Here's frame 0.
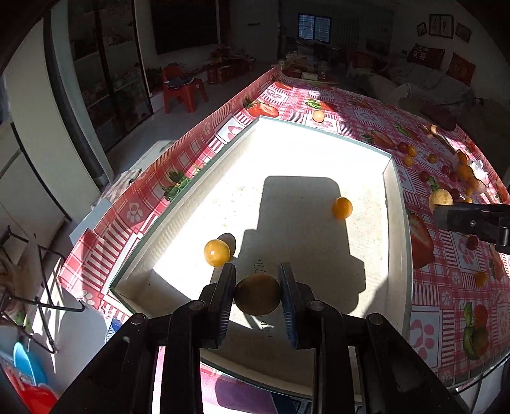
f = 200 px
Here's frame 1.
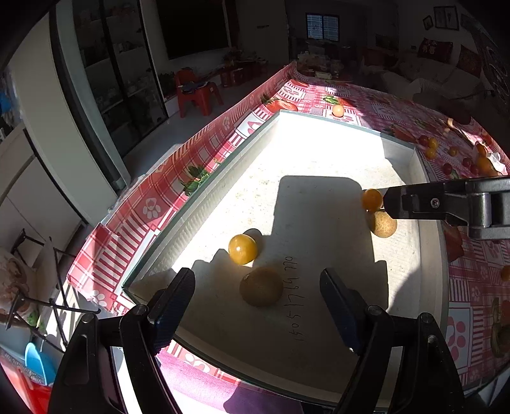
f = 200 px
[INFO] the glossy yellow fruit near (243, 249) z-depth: 5.2 inches
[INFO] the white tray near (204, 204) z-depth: 6.6 inches
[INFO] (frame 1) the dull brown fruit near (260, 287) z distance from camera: 4.4 inches
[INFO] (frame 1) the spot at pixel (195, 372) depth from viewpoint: 3.7 inches
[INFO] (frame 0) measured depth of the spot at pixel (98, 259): 4.7 inches
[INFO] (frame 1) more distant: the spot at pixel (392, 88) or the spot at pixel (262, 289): the spot at pixel (392, 88)
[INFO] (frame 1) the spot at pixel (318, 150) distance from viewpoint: 9.3 inches
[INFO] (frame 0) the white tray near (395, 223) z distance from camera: 6.5 inches
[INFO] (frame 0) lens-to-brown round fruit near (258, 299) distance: 4.0 inches
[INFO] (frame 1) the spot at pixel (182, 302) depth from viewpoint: 3.5 inches
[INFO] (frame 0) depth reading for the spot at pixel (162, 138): 54.9 inches
